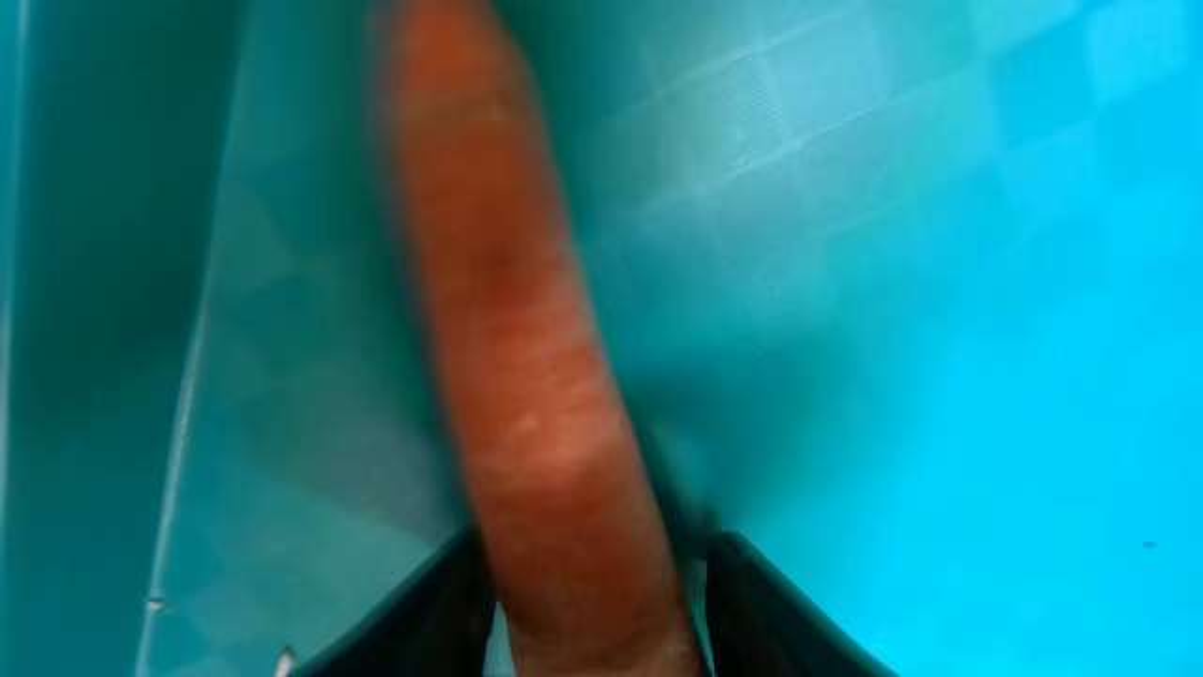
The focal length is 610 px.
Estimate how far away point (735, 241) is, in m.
0.082
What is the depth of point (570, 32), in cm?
7.1
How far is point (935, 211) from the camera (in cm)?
8.2
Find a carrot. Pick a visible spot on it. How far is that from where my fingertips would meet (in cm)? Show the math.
Where the fingertips would meet: at (597, 556), depth ≈ 9.5 cm
Carrot: at (549, 450), depth ≈ 7.7 cm
Ahead = object depth − fingertip depth = 7.7 − 9.5 = -1.8 cm
Right of the fingertips ≈ -0.6 cm
Down from the fingertips ≈ -2.0 cm
Straight-line distance = √(ahead² + right² + down²) = √((-1.8)² + (-0.6)² + (-2.0)²) = 2.8 cm
